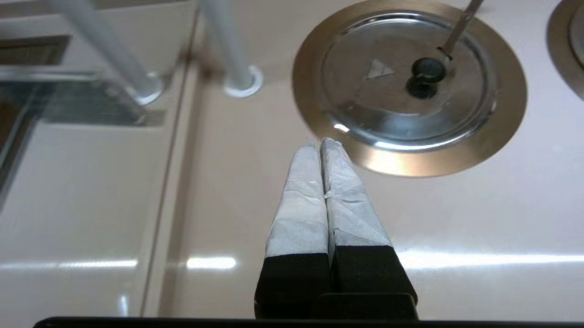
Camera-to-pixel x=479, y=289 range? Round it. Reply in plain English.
Somewhere near 30 cm.

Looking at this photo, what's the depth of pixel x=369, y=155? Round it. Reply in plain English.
Roughly 37 cm from the viewpoint.

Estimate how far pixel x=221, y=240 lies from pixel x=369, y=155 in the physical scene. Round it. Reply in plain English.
I get 21 cm.

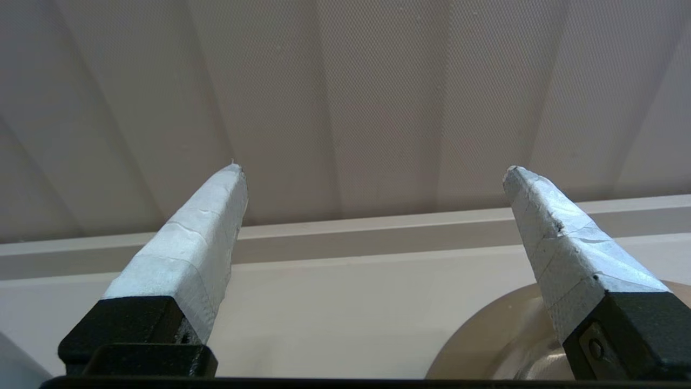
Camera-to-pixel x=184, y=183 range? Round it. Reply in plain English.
Somewhere near 33 cm.

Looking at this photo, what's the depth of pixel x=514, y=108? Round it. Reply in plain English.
Roughly 26 cm from the viewpoint.

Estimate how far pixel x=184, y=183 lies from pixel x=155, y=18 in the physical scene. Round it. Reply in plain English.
I get 14 cm.

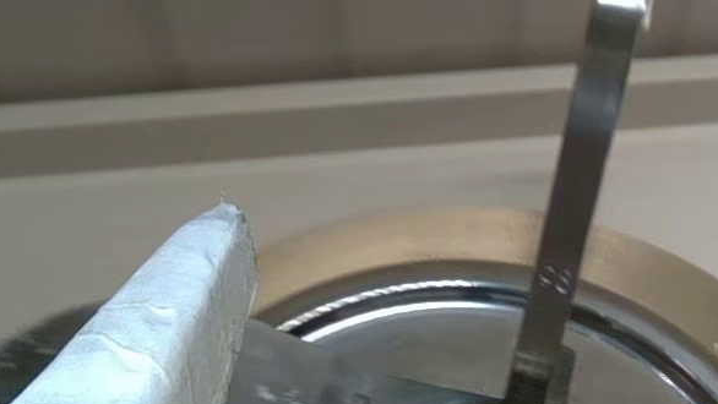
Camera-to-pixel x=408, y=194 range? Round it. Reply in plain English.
Somewhere near 35 cm.

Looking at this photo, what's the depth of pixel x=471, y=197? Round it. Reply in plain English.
Roughly 34 cm from the viewpoint.

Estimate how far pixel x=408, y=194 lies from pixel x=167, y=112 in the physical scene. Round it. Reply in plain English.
I get 11 cm.

